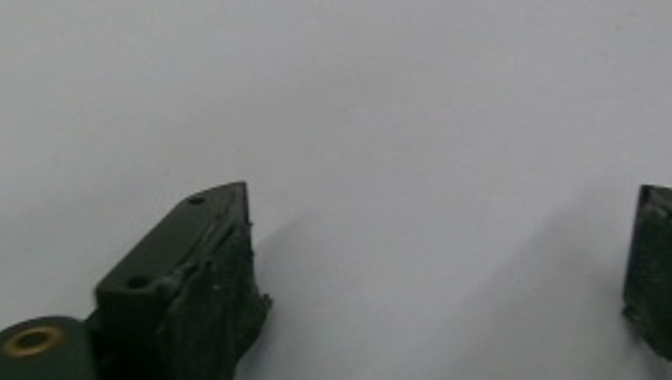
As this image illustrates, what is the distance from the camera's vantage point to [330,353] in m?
0.098

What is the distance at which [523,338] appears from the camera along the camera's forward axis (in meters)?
0.096

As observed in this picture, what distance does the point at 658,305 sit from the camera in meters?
0.078

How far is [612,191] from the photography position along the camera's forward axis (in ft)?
0.357

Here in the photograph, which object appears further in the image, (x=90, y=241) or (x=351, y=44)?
(x=351, y=44)

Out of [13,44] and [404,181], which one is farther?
[13,44]

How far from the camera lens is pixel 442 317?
0.325ft

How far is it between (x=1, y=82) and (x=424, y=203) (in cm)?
10.2

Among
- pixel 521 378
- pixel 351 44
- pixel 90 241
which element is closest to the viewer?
pixel 521 378

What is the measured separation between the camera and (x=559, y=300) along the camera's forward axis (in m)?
0.099

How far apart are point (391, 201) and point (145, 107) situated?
0.060m

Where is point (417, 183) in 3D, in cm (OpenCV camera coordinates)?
(1.7, -0.1, 11.3)

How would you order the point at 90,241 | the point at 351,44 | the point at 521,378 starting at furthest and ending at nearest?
the point at 351,44
the point at 90,241
the point at 521,378

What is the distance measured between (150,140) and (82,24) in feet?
0.138

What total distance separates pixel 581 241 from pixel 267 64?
0.080 metres

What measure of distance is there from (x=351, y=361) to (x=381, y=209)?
0.102 feet

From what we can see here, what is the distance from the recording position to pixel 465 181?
0.113 meters

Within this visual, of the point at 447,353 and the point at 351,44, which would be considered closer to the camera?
the point at 447,353

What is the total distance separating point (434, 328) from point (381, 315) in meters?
0.010

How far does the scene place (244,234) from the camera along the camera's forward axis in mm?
88

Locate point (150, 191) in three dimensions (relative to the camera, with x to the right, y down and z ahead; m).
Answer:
(-0.038, 0.000, 0.118)

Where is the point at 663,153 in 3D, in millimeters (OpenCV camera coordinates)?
(70, -8, 112)

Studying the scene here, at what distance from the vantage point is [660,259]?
76 millimetres
